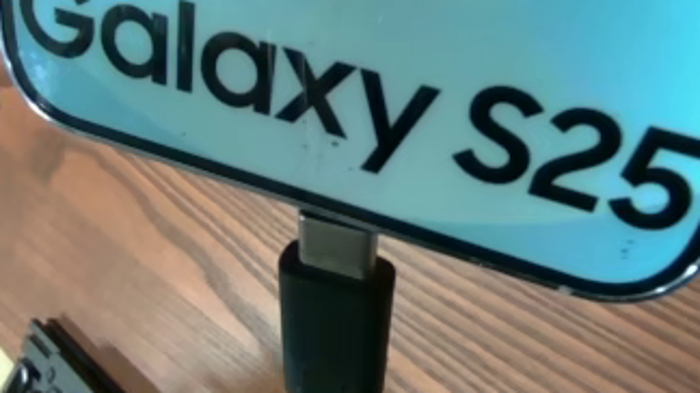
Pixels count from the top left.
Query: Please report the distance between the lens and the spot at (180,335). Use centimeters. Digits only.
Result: 45.0
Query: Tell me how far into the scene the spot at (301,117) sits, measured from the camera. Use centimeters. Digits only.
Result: 6.4
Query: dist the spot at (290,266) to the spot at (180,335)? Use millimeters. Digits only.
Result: 389
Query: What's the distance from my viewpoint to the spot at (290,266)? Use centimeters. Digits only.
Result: 8.3
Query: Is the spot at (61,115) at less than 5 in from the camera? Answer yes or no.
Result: yes
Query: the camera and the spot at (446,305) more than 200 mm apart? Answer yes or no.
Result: yes
